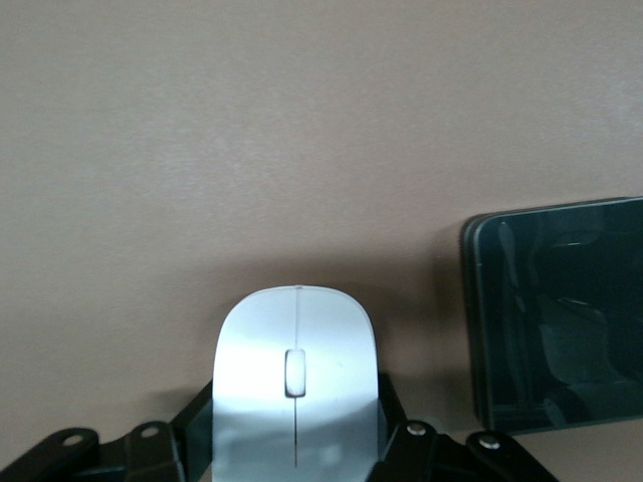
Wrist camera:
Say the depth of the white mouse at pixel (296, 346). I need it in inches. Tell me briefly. The white mouse at pixel (296, 346) sits 5.2 inches from the camera.
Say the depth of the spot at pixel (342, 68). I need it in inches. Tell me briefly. The spot at pixel (342, 68) sits 5.8 inches from the camera.
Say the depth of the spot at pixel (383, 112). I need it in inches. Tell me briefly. The spot at pixel (383, 112) sits 5.9 inches from the camera.
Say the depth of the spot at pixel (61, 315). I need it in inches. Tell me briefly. The spot at pixel (61, 315) sits 5.9 inches from the camera.
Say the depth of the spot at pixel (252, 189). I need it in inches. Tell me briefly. The spot at pixel (252, 189) sits 5.9 inches from the camera.
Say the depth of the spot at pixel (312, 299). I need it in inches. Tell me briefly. The spot at pixel (312, 299) sits 5.4 inches from the camera.
